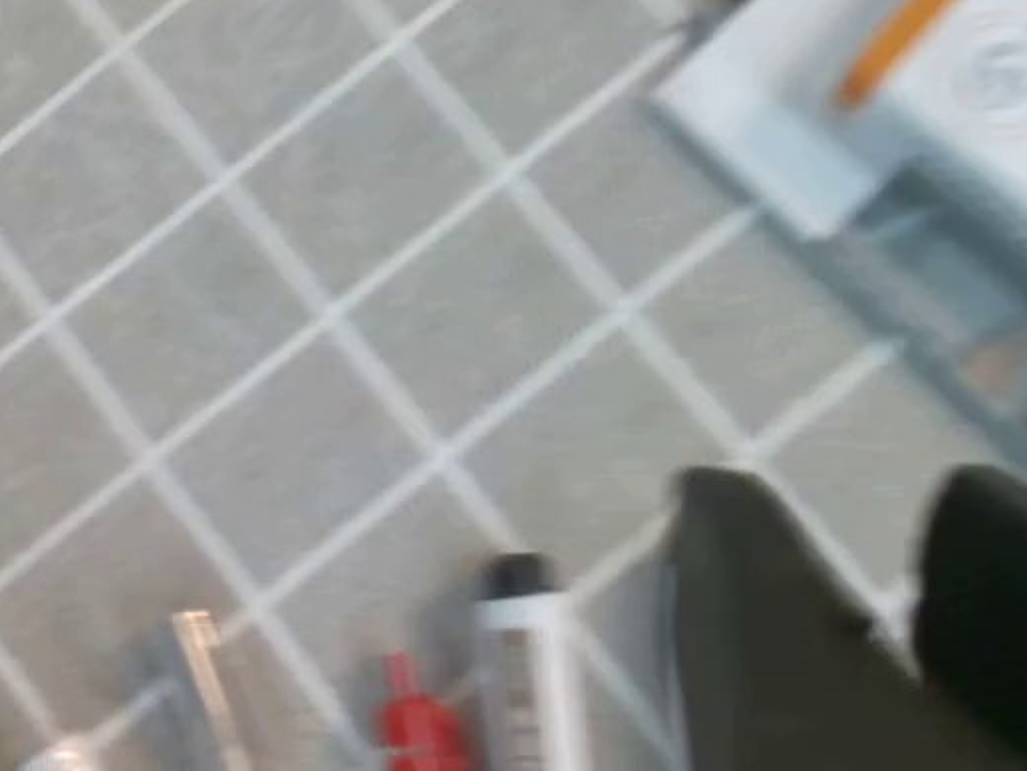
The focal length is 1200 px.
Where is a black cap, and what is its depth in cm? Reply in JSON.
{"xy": [521, 573], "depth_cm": 23.2}
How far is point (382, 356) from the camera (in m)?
0.255
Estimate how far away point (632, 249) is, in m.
0.252
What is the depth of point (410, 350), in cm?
25.4
